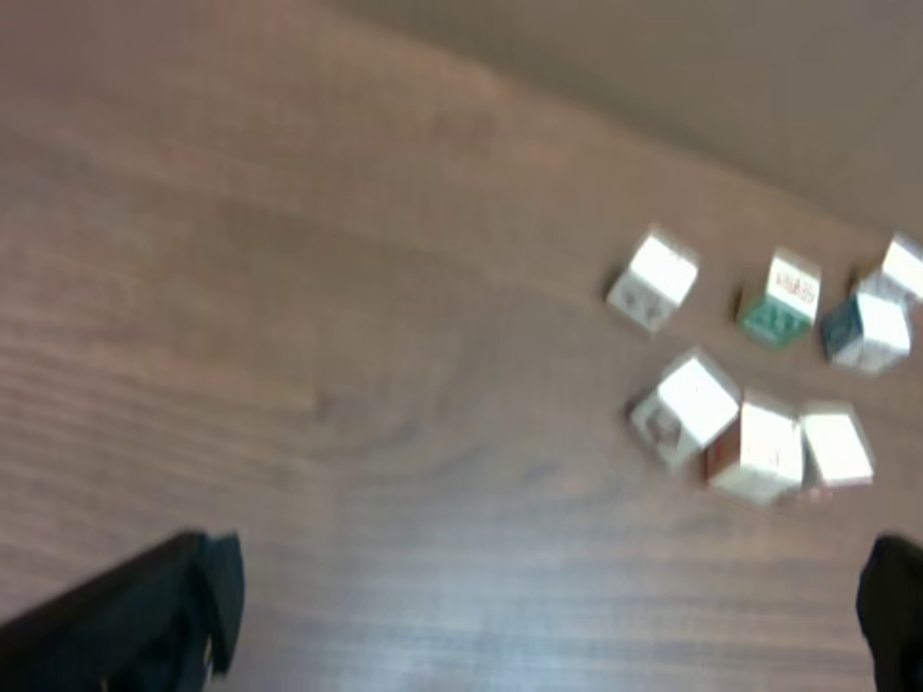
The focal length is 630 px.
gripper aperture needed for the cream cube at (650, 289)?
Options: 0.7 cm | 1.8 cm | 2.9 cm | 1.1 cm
2.9 cm
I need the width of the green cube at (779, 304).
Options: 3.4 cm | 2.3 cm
3.4 cm
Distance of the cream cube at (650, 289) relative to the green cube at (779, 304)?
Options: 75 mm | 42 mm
75 mm
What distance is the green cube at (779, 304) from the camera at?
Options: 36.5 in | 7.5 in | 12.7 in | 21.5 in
12.7 in
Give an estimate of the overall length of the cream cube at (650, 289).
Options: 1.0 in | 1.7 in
1.7 in
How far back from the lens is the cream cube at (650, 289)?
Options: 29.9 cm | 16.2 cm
29.9 cm
